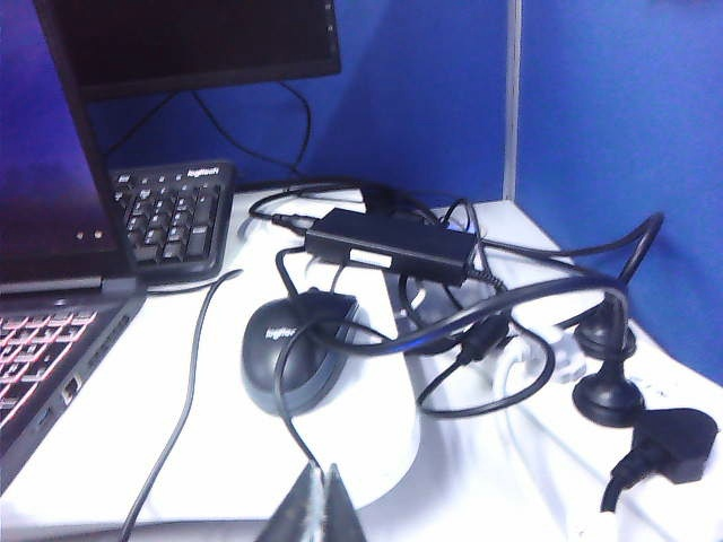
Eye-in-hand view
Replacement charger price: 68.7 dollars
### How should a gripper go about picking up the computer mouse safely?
It should grip the mouse gently by its sides and avoid snagging the cables lying around it.

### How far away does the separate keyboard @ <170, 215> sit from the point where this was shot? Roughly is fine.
45 centimeters

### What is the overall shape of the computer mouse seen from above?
The mouse has a rounded, oval shape.

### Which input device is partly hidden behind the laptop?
The black Logitech keyboard is partly hidden behind the laptop.

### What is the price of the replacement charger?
The replacement charger costs 68.7 dollars.

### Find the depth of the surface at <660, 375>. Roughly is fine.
31 centimeters

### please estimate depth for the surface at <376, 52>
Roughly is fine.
58 centimeters

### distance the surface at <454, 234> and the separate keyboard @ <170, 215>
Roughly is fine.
25 centimeters

